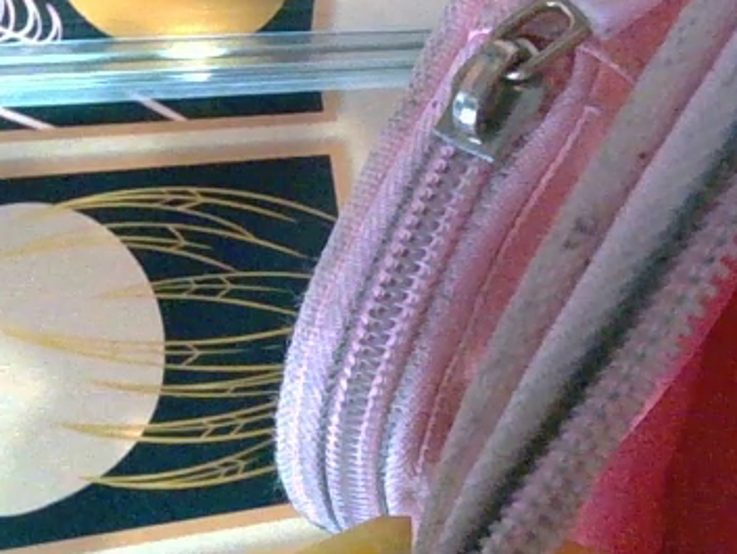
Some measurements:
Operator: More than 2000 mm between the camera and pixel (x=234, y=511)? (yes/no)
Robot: no
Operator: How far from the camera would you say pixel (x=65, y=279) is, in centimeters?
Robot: 71 cm
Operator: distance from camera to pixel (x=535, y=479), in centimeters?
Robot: 7 cm
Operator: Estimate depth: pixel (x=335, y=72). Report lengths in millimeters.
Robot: 792 mm
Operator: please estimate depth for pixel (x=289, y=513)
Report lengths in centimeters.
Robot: 68 cm
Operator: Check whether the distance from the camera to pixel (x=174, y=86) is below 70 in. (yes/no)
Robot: yes
